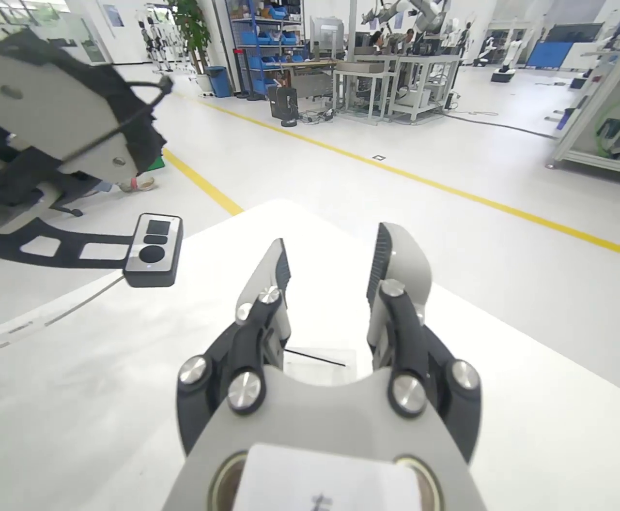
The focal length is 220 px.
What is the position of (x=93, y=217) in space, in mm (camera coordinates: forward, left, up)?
(1583, 1728, 161)

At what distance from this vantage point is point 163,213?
1.660 metres

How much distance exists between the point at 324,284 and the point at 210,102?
5343mm

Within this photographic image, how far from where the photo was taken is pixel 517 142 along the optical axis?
2814 millimetres

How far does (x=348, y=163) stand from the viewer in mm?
2355

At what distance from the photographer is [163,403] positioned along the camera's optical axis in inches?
9.53

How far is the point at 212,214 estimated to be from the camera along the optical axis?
1654 millimetres

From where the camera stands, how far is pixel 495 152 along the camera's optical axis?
8.481 ft

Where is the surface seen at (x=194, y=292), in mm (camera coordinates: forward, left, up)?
(353, 220, -88)

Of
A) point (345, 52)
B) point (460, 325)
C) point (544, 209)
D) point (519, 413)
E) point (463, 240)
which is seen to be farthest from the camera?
point (345, 52)

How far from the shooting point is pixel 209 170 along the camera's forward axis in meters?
2.191

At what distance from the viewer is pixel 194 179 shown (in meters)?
2.048

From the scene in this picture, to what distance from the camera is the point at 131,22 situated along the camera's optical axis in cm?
459.1

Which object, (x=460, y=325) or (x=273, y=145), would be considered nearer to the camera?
(x=460, y=325)

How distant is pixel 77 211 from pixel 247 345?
93.97 inches

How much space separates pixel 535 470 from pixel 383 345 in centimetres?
28.6

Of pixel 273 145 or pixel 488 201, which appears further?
pixel 273 145

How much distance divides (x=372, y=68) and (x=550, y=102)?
4023mm

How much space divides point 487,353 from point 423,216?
1.511 meters

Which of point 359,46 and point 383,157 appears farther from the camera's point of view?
point 359,46

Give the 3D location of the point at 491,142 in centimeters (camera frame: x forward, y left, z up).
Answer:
(283.3, -213.9, 127.6)

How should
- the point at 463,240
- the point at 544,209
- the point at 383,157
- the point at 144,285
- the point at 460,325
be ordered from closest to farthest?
1. the point at 144,285
2. the point at 460,325
3. the point at 463,240
4. the point at 544,209
5. the point at 383,157

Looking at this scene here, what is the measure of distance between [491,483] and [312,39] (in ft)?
14.758
